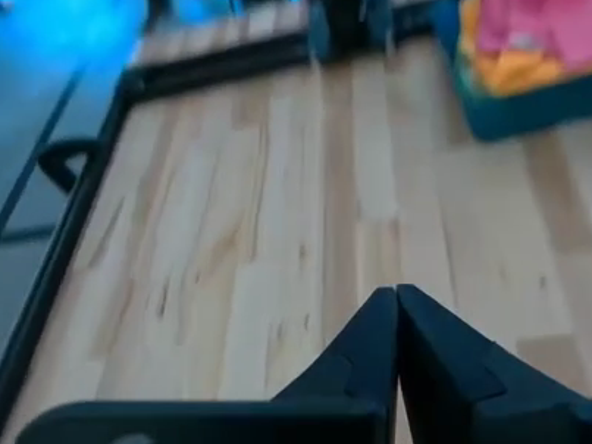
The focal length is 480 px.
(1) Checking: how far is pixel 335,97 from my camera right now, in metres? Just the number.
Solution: 0.631
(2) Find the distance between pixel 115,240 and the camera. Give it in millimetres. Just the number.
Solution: 607
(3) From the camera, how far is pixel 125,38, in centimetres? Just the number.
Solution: 292.1
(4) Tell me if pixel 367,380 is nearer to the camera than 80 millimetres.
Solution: yes
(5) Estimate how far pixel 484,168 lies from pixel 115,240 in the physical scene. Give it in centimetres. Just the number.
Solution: 44.2
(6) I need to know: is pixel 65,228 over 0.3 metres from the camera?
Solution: yes
